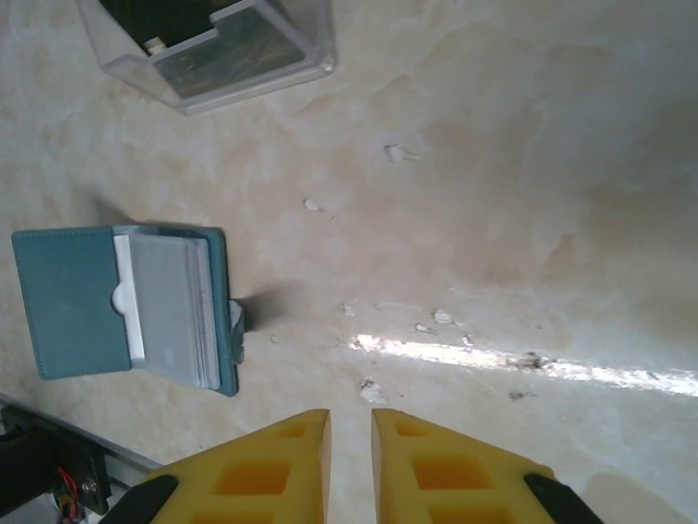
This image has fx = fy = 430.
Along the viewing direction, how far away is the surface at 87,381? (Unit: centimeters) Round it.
I'd say 38cm.
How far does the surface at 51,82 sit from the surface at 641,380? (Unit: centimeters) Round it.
Looks like 40cm.
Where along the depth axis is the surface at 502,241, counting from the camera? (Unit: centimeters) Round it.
Roughly 17cm.
